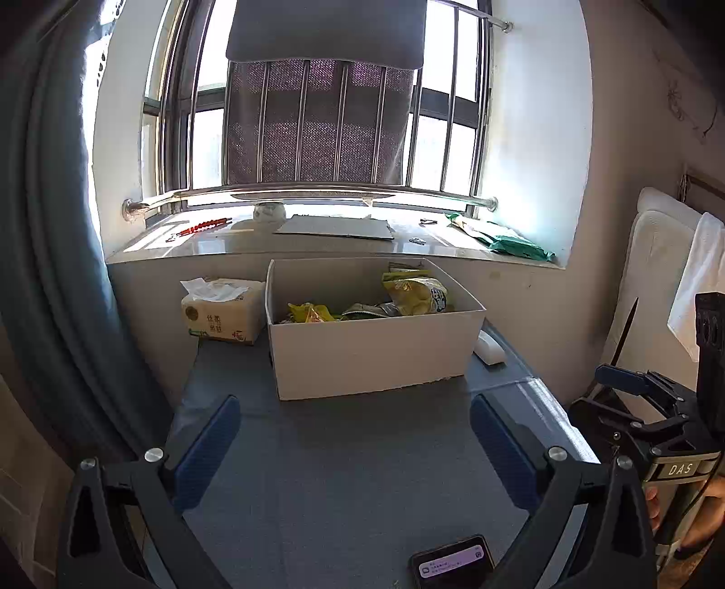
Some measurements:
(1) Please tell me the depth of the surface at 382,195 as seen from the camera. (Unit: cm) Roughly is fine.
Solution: roughly 91 cm
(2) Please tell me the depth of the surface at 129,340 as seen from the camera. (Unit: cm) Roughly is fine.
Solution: roughly 48 cm
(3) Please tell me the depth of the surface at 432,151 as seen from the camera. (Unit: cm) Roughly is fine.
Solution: roughly 83 cm
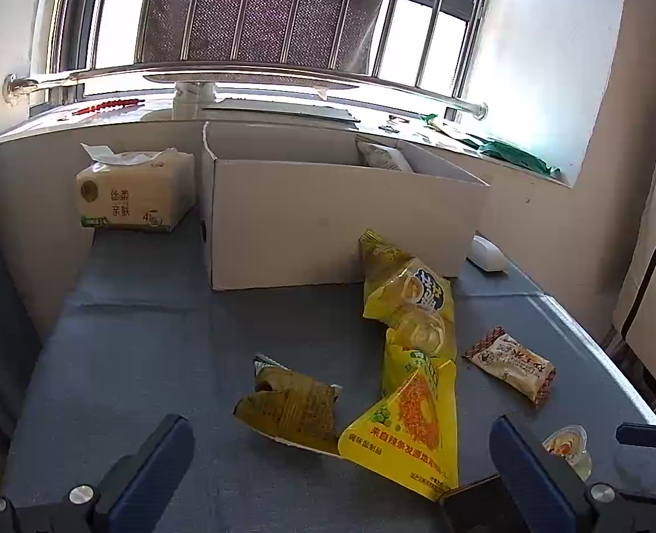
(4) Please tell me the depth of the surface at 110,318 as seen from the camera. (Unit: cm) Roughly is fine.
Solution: roughly 26 cm
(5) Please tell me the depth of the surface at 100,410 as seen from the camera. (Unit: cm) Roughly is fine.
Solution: roughly 18 cm
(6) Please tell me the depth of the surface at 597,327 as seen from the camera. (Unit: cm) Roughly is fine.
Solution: roughly 103 cm
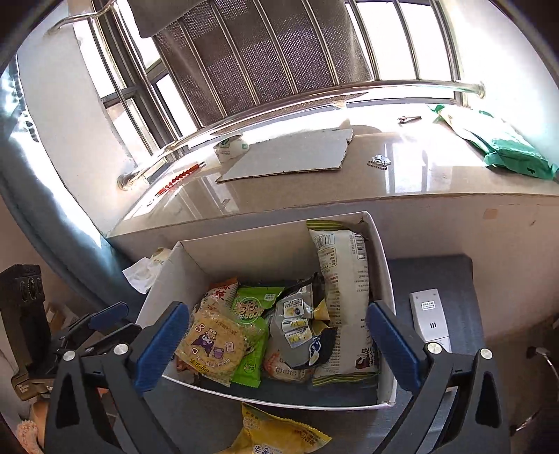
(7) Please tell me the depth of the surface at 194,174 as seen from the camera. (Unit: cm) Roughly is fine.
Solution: roughly 59 cm
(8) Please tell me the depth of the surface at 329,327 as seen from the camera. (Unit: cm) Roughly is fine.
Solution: roughly 21 cm
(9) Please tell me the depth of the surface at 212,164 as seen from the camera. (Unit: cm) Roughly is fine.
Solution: roughly 58 cm
